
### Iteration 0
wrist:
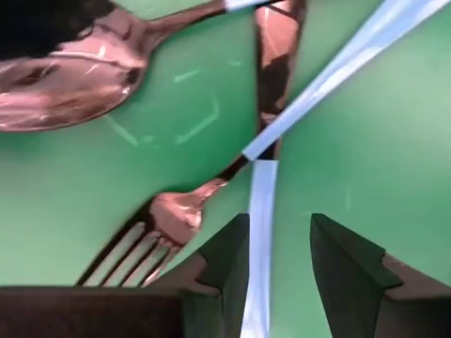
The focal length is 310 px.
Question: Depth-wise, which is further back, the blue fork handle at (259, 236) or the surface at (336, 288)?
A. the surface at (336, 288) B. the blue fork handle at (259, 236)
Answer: B


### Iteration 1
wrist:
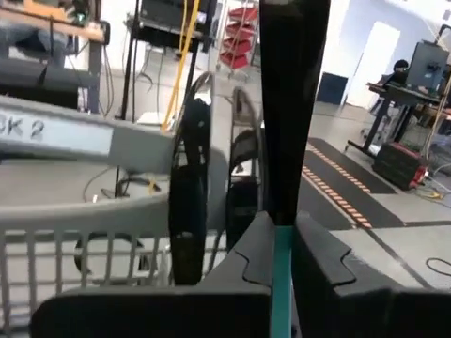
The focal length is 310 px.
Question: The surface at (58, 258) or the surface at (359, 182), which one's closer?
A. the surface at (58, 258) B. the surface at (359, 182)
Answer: A

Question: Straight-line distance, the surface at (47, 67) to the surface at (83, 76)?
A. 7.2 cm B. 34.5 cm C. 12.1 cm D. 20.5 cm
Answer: D

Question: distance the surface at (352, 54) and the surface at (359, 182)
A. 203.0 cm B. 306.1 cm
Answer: B

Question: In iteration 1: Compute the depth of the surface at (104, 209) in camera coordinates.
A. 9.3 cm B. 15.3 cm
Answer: B

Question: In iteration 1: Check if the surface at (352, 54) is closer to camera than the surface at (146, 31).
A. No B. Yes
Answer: A

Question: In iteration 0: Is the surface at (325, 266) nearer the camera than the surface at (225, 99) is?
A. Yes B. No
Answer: A

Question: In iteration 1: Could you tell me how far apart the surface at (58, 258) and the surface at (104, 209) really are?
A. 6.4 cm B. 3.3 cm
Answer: B

